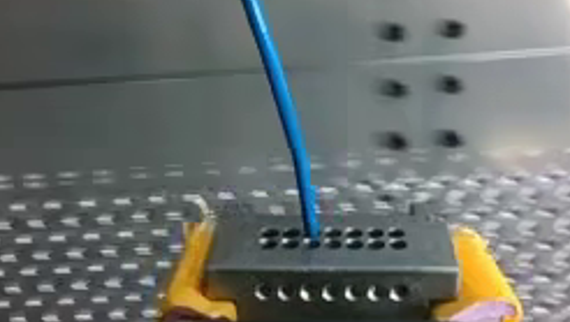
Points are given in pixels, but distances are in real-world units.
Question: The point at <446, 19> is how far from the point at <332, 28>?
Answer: 2.4 inches.

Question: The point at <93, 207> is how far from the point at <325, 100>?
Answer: 5.8 inches.

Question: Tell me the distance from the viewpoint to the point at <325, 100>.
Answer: 15.0 inches.

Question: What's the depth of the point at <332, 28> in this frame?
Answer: 14.6 inches.

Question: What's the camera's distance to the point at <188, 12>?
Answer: 14.8 inches.

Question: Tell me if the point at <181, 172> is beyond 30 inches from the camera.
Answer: No.

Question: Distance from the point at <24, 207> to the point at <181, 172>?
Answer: 3.8 inches.

